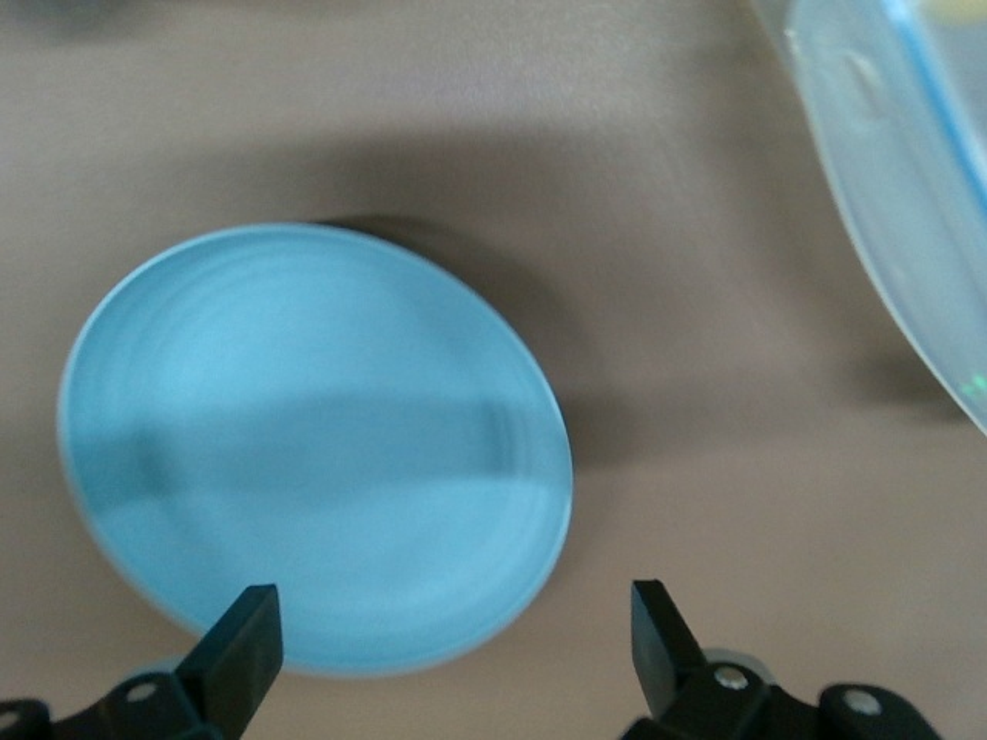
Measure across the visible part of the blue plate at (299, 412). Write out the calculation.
True span ~ 21.1 cm
Edges: (73, 353), (563, 539)
Apparent span = sqrt((563 - 73)**2 + (539 - 353)**2) = 524 px
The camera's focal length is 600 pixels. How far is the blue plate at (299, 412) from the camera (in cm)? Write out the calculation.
Depth = focal length * true span / apparent span = 600 * 21.1 / 524 = 24.2 cm
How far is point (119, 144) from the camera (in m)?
0.213
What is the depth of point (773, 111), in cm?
20.0
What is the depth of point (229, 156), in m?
0.212
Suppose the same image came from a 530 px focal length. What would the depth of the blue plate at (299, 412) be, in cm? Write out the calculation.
Depth = focal length * true span / apparent span = 530 * 21.1 / 524 = 21.3 cm
